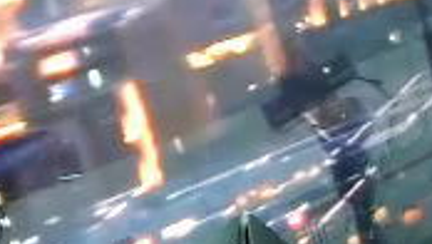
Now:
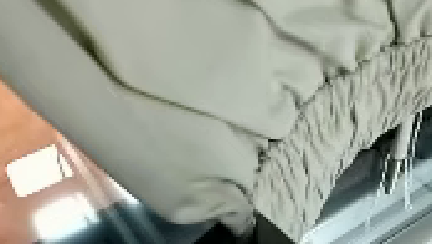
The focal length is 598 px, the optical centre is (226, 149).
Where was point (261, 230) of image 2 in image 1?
moved
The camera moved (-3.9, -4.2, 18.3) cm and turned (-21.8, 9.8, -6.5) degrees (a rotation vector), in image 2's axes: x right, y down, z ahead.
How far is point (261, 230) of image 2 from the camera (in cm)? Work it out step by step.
Match in image 1: it moved, so can't triangulate
Depth ≈ 14.9 cm
